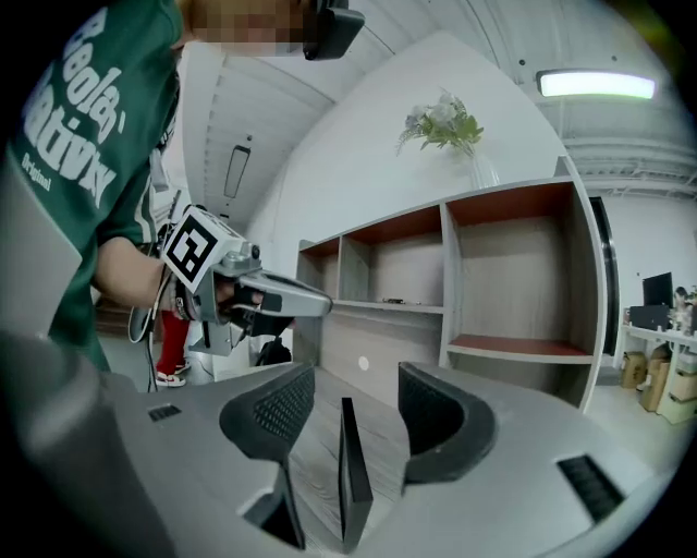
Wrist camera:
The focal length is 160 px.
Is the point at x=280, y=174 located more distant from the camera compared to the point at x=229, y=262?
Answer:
yes
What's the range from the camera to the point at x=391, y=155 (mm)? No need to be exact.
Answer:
About 582 millimetres from the camera.
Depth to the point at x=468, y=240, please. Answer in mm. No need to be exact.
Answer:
The point at x=468, y=240 sits about 351 millimetres away.
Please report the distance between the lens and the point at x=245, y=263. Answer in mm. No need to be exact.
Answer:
The point at x=245, y=263 sits about 179 millimetres away.
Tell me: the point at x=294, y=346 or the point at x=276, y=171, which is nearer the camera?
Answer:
The point at x=294, y=346 is closest.
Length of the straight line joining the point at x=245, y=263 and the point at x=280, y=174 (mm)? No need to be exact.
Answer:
Estimated: 2642 millimetres.
